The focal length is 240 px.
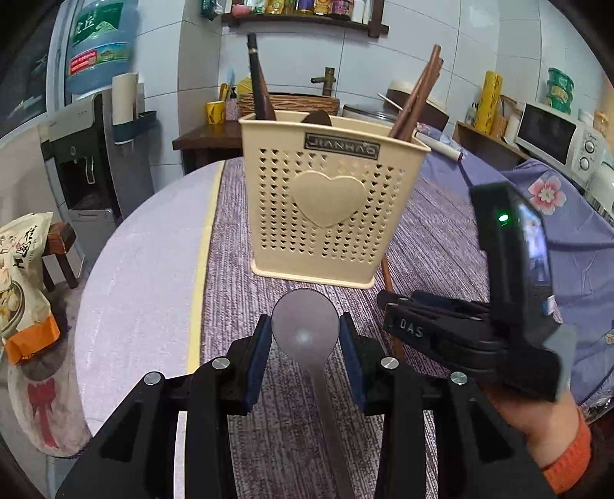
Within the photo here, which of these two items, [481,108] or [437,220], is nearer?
[437,220]

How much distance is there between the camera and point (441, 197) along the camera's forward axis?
475mm

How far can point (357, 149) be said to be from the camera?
0.149m

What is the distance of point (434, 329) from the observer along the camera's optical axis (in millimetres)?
113

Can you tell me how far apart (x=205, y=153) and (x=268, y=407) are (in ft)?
2.699

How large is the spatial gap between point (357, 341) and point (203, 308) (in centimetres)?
16.4

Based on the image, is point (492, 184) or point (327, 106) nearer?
point (492, 184)

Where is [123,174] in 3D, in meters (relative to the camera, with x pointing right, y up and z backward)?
(-0.653, 0.299, -0.610)

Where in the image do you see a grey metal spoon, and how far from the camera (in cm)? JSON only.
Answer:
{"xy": [304, 326], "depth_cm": 12.0}

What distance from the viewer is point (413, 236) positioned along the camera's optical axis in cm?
33.2

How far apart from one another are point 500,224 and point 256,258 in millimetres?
210

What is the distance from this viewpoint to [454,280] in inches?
10.57

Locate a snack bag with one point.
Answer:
[23, 276]

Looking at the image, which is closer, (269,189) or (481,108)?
(269,189)

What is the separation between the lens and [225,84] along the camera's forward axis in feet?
2.782

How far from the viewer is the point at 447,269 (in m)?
0.284

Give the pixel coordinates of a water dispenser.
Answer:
(84, 169)

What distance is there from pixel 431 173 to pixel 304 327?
78.4 cm

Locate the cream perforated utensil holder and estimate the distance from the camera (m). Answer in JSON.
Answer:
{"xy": [329, 200], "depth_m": 0.178}

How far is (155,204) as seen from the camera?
328mm

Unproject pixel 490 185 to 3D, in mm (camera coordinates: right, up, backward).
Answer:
(103, 41, -98)
